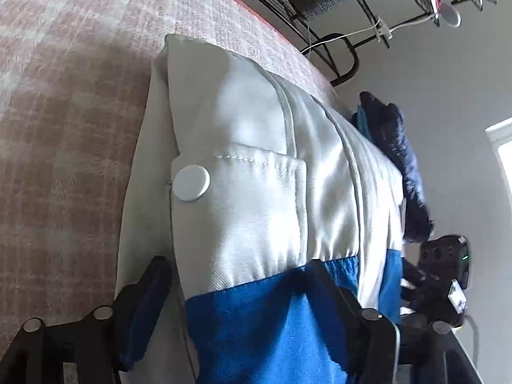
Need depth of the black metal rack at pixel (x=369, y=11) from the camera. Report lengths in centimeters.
71 centimeters

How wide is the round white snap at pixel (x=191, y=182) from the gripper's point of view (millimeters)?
14 millimeters

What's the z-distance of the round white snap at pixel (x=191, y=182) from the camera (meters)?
0.09 meters

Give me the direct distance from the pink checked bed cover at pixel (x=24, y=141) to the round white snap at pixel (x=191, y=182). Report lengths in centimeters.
9 centimeters

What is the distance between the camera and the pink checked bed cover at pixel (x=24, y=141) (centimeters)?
9 centimeters

